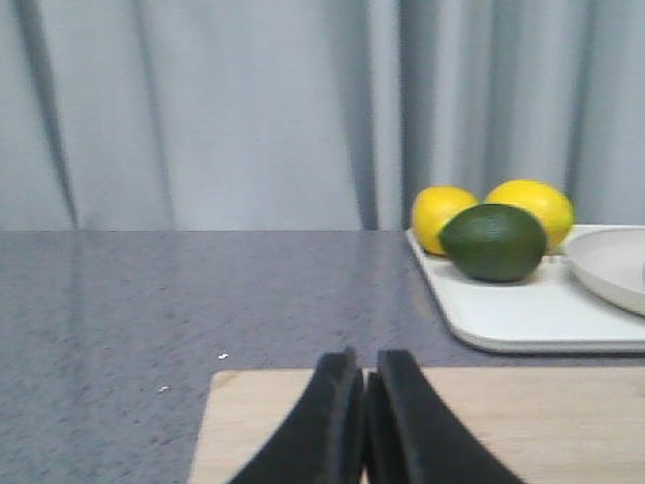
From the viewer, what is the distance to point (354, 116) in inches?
27.16

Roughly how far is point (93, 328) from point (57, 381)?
2.88 inches

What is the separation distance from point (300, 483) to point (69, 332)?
43.3 cm

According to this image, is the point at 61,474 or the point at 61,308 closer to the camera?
the point at 61,474

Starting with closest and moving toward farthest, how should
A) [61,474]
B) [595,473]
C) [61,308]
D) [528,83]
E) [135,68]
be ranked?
[595,473]
[61,474]
[61,308]
[135,68]
[528,83]

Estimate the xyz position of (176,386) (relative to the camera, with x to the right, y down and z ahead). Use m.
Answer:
(-0.084, 0.083, 0.407)

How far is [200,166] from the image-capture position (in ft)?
2.259

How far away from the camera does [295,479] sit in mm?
78

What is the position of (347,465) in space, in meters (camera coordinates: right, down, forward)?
(0.003, 0.030, 0.093)

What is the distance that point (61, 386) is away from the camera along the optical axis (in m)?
0.408

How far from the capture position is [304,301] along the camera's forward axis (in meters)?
0.528

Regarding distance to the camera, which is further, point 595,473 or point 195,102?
point 195,102

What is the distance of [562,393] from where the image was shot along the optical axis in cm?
36.8

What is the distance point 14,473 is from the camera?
1.089 ft

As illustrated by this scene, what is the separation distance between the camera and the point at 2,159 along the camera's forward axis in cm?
66.1

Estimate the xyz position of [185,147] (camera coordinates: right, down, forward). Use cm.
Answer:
(-13.3, -9.3, 68.1)

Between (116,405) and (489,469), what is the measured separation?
0.341 metres

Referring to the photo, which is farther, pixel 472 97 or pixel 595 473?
pixel 472 97

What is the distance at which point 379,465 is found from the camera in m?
0.106

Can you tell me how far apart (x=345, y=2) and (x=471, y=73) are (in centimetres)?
15.0

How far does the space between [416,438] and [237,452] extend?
24.6 centimetres

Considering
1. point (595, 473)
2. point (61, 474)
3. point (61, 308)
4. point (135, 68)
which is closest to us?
point (595, 473)

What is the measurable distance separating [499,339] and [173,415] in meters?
0.204
